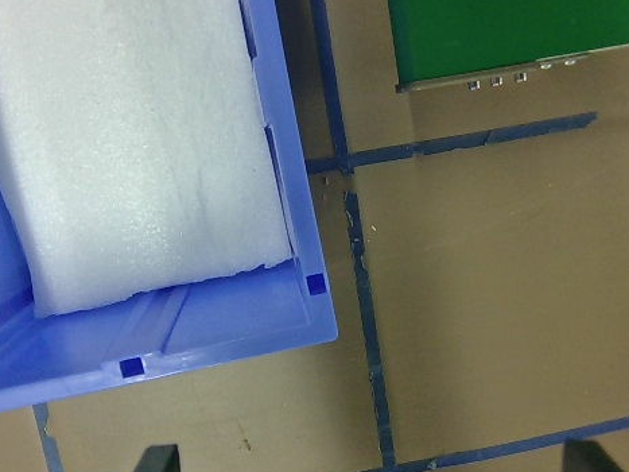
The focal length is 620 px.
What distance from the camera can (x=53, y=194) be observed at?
0.38 meters

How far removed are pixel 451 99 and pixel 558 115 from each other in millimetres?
79

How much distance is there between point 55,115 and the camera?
376 millimetres

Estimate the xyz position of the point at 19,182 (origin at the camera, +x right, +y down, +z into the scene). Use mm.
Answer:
(-179, -32, 379)

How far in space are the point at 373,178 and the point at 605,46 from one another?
0.16 m

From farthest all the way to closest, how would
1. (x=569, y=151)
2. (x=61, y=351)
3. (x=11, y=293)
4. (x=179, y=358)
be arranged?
(x=569, y=151) → (x=11, y=293) → (x=61, y=351) → (x=179, y=358)

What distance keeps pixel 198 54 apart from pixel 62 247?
145mm

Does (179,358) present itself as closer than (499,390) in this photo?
Yes

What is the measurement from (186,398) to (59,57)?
0.24 metres

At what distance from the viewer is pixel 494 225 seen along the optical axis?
0.45 m

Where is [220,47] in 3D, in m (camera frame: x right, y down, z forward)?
(-0.057, -0.114, 0.378)

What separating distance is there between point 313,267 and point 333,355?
17.1 centimetres

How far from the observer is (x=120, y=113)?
1.245ft

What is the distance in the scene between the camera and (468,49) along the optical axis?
0.36m

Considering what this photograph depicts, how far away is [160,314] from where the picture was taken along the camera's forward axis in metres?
0.36

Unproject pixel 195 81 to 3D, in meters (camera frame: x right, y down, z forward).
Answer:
(-0.072, -0.094, 0.380)

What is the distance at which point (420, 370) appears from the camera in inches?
18.31

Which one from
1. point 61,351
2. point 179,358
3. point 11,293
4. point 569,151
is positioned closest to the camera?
point 179,358

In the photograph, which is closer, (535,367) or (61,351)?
(61,351)

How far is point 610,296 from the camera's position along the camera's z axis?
47.0cm

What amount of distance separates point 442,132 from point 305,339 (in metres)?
0.20

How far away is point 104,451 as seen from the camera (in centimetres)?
45.2

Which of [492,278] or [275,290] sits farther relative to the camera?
[492,278]
